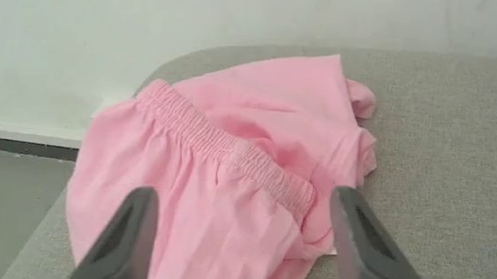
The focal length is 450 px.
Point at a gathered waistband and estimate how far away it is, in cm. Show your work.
Location: (209, 139)
Endpoints: (142, 90), (309, 207)
Apparent span = √((309 − 142)² + (207 − 90)²) = 204 px
Real span ≈ 11.0 cm
Depth = focal length × real span ÷ apparent span = 450 × 11.0 ÷ 204 = 24.3 cm
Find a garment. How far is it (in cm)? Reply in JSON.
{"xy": [240, 180], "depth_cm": 21.4}
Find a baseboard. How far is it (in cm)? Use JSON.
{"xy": [65, 137], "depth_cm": 87.4}
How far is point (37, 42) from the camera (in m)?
0.714
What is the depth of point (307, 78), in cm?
31.5
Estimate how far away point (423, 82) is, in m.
0.371
